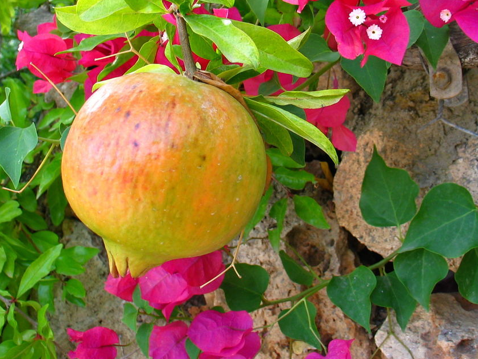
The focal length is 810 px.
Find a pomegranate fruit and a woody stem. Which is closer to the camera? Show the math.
Pomegranate fruit: at (162, 169), depth ≈ 29.7 cm
Woody stem: at (185, 46), depth ≈ 33.3 cm
Compare the depths: 29.7 < 33.3
Closer to the camera: pomegranate fruit
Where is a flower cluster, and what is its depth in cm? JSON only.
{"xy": [172, 281], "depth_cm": 45.5}
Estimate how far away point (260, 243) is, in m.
0.551
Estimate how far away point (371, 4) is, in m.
0.386
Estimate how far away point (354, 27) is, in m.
0.385
